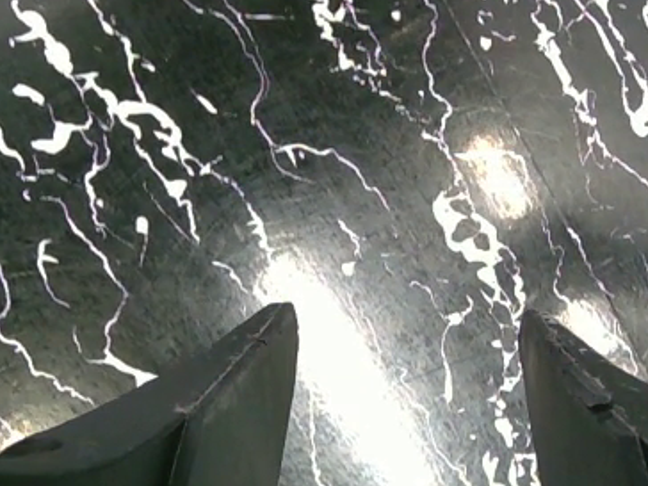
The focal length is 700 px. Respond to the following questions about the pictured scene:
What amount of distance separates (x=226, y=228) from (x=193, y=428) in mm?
226

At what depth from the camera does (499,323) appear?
33.5 centimetres

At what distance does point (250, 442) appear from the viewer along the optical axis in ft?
0.36

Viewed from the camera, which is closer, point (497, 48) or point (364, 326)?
point (364, 326)

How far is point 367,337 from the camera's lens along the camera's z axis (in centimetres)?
31.9

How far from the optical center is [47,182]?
295 millimetres

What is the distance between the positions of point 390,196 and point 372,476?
129 mm

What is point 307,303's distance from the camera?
31.4 cm

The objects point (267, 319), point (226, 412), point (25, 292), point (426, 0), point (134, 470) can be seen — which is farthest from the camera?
point (426, 0)

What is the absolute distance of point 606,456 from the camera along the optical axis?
0.280 feet

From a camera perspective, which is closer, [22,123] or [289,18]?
[22,123]

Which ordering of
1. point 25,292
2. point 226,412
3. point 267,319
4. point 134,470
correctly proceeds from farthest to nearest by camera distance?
point 25,292, point 267,319, point 226,412, point 134,470

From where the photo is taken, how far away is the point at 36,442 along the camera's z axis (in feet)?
0.27

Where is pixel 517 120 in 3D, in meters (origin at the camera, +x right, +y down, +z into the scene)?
(0.099, -0.063, 0.347)

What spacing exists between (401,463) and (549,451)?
208mm

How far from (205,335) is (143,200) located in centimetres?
6.2

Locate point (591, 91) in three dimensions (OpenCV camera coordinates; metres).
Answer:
(0.145, -0.082, 0.359)

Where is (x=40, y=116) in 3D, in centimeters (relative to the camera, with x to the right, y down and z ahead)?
(-11.3, -5.1, 29.7)

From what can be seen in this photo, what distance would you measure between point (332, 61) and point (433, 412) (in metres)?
0.17

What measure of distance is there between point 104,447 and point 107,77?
252 mm

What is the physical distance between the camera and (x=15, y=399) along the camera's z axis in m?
0.28

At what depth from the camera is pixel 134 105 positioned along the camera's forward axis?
0.30 m

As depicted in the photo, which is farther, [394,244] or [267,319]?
[394,244]
